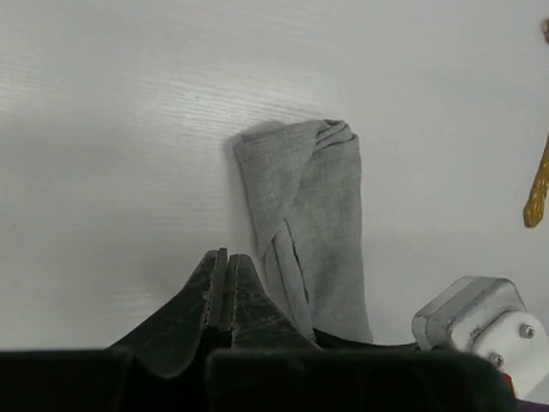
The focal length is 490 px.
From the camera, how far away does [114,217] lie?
0.291 meters

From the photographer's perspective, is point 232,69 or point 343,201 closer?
point 232,69

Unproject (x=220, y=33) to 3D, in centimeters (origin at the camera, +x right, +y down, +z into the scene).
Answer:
(-3.5, -10.9, 30.8)

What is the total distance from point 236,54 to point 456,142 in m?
0.217

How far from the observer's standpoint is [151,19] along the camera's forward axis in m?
0.285

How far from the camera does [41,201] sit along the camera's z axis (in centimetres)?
26.9

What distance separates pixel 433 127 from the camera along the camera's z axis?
413mm

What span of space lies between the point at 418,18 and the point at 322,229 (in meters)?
0.184

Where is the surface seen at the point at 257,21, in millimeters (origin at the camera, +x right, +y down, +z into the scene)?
(-11, -121, 320)

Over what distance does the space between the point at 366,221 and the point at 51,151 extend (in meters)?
0.236

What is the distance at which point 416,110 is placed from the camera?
15.75 inches

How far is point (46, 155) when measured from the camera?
26.7 cm

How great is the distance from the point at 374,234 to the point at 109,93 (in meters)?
0.230

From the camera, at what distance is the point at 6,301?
0.267 meters

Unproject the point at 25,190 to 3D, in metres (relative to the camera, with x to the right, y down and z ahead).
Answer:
(-0.139, -0.009, 0.264)

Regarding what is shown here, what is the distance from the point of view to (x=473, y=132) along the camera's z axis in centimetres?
43.8

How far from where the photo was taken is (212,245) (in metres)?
0.326

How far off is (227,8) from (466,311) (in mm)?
227

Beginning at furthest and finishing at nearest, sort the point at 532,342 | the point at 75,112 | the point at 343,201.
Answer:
1. the point at 343,201
2. the point at 75,112
3. the point at 532,342

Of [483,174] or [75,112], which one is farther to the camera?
[483,174]

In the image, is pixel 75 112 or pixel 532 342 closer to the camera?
pixel 532 342

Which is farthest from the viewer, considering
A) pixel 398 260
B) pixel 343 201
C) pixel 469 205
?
pixel 469 205

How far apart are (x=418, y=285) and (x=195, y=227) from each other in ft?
0.710
